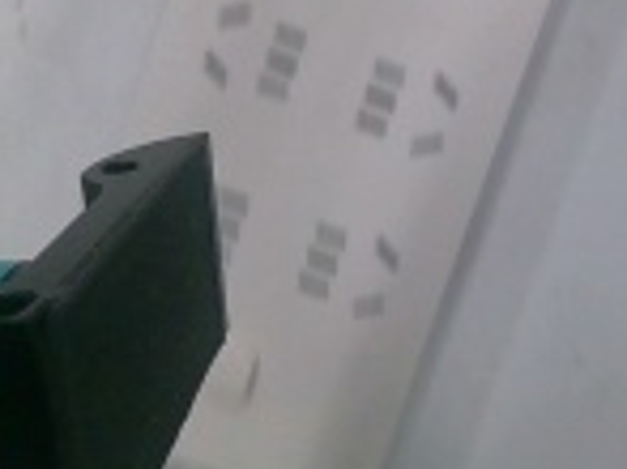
What's the distance from my viewpoint to the spot at pixel x=573, y=134? Roughly is fine.

24 cm.

Which is closest to the camera between the spot at pixel x=95, y=338 and the spot at pixel x=44, y=44?

The spot at pixel x=95, y=338.

Say the depth of the spot at pixel x=185, y=100. Roughly is fine.

23 cm.

